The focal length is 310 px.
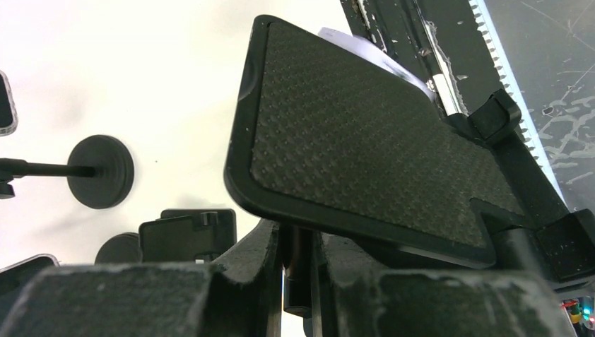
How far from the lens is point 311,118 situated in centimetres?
7.1

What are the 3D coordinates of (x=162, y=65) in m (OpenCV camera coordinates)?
(-0.197, -0.151, 0.446)

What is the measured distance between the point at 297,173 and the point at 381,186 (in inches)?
0.76

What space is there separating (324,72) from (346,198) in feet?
0.129

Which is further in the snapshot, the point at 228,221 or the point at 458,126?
the point at 228,221

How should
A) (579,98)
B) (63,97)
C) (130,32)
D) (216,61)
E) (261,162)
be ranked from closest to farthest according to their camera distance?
(261,162) < (579,98) < (216,61) < (130,32) < (63,97)

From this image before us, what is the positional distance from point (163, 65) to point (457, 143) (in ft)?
1.486

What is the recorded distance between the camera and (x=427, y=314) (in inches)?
1.22

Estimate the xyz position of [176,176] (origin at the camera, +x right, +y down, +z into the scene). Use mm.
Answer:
(-174, 12, 441)

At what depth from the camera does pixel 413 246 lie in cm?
6.2

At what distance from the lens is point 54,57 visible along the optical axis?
49.5 cm

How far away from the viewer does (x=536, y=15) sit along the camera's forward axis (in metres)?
0.330

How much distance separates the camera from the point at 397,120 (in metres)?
0.084

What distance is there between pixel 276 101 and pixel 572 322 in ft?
1.405

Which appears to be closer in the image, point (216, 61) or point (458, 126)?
point (458, 126)

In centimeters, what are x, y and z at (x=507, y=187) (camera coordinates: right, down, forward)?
(6.5, 0.6, 9.2)

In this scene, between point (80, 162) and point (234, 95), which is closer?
point (234, 95)

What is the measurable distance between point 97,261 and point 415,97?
51.9 centimetres

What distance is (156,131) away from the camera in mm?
449

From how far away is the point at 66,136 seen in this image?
1.605ft

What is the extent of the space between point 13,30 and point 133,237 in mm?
411

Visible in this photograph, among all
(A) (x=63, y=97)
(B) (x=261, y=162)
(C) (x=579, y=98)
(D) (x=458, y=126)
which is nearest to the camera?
(B) (x=261, y=162)

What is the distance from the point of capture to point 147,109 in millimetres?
453
